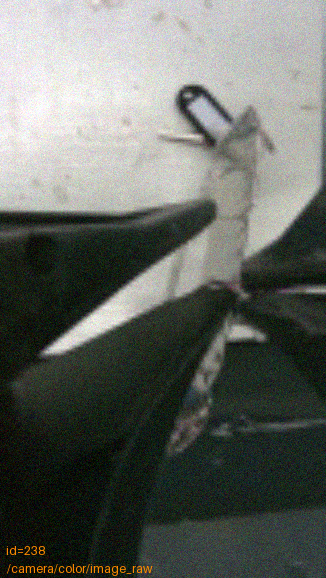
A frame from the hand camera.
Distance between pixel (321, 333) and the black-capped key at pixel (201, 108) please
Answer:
Around 25.0 cm
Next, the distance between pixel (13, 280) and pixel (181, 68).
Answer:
Around 26.5 cm
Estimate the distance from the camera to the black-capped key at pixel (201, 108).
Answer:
Around 29.5 cm
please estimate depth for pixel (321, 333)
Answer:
Around 7.8 cm
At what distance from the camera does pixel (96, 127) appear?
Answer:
Around 29.7 cm
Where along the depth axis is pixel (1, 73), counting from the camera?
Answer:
Around 28.9 cm
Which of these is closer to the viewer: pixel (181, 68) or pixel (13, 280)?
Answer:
Pixel (13, 280)
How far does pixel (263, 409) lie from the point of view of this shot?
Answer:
Around 33.3 cm
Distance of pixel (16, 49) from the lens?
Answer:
Around 28.7 cm
